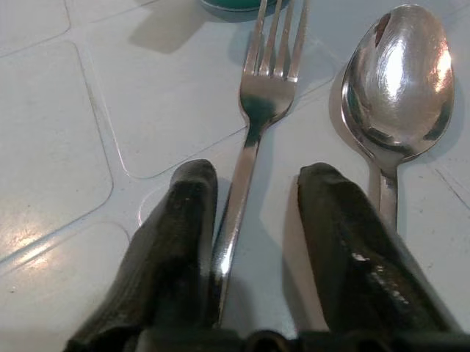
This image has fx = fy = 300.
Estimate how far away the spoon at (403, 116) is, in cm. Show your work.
True span ≈ 4.0 cm
Endpoints: (342, 87), (440, 135)
Apparent span = √((440 − 342)² + (135 − 87)²) = 109 px
Depth = focal length × true span ÷ apparent span = 300 × 4.0 ÷ 109 = 11.0 cm
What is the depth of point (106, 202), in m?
0.11
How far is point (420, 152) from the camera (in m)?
0.11
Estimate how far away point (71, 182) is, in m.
0.12
